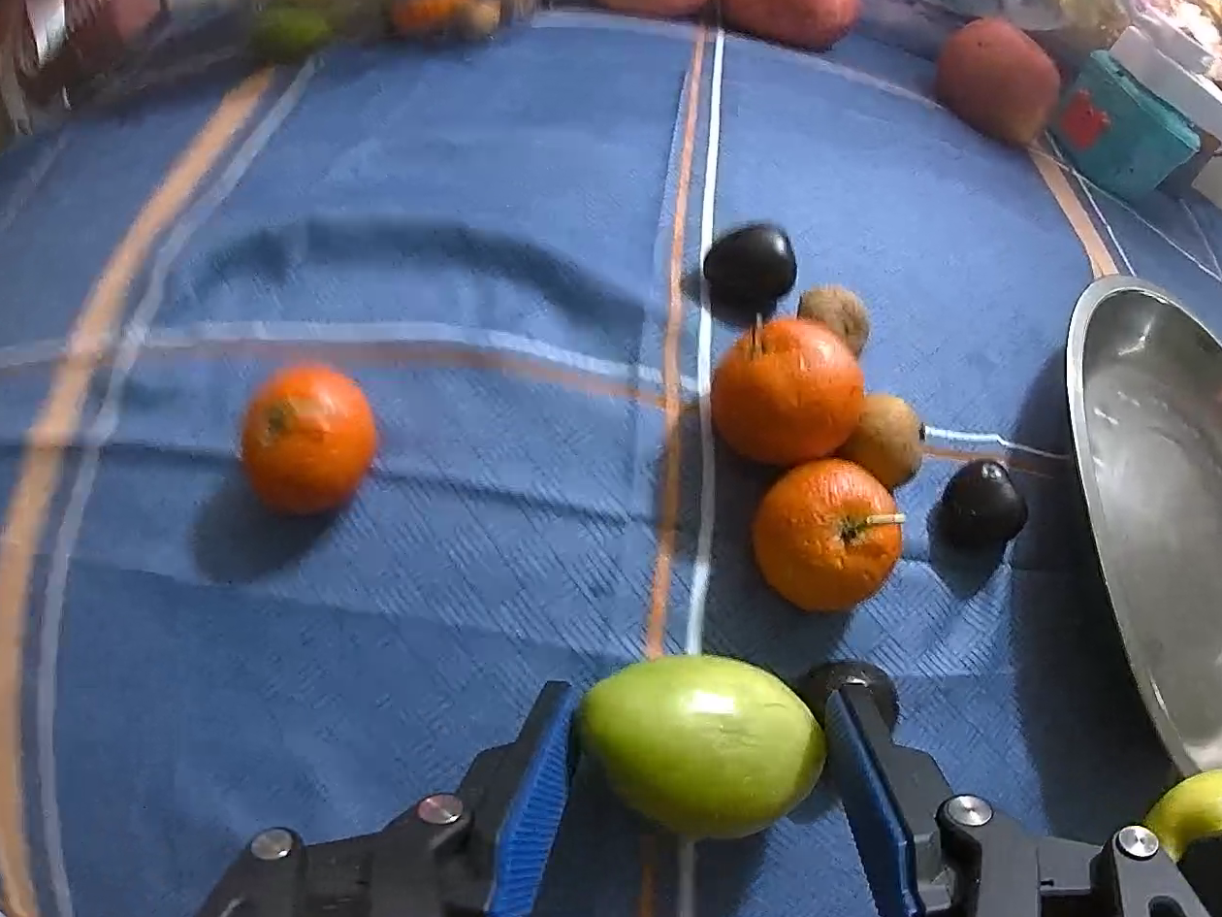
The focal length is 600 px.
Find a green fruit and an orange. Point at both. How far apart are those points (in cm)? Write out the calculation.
Green fruit: pixel (705, 746), depth ≈ 10.2 cm
Orange: pixel (829, 527), depth ≈ 13.2 cm
Gap across the image ≈ 4.9 cm
Depth gap = 13.2 - 10.2 = 3.0 cm
Distance = √(gap across the image² + depth gap²) = √(4.9² + 3.0²) = 5.7 cm
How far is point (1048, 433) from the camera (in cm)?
19.1
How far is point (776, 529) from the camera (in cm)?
13.5
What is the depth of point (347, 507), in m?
0.134
